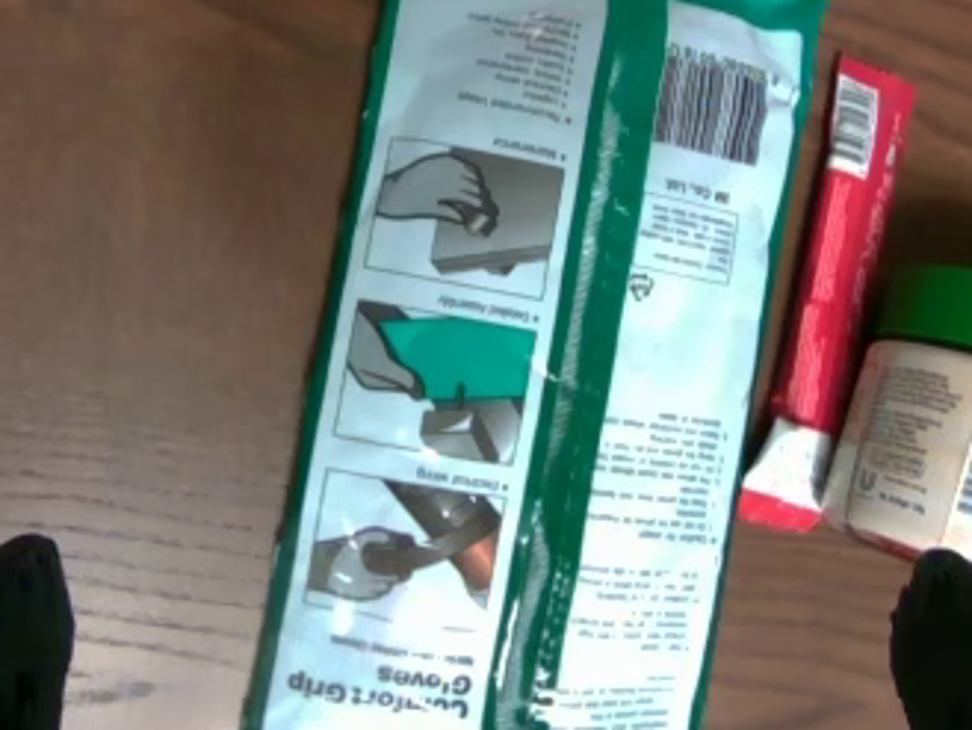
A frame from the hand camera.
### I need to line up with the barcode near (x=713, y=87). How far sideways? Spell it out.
Seven centimetres to the right

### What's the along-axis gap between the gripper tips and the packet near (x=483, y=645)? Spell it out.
Twelve centimetres

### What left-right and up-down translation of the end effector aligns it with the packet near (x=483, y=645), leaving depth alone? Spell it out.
Zero centimetres to the left, then fourteen centimetres down

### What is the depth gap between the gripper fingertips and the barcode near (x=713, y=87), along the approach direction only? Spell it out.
Twenty-two centimetres

